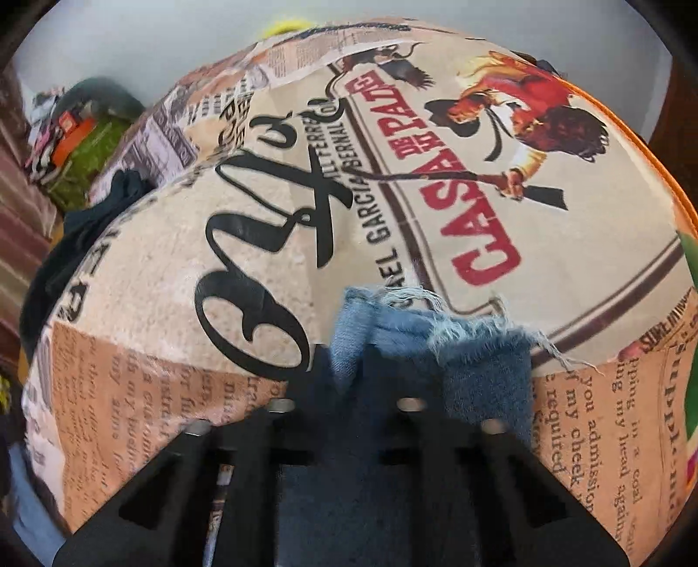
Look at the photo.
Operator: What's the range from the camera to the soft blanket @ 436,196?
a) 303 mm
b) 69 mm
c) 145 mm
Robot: c
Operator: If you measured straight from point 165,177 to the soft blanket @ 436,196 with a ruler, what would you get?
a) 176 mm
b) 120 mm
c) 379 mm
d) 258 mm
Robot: c
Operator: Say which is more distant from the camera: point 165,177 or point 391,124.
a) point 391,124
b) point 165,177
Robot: b
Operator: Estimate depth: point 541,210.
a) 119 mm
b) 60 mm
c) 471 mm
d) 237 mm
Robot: a
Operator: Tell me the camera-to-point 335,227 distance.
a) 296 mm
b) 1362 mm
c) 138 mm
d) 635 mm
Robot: c
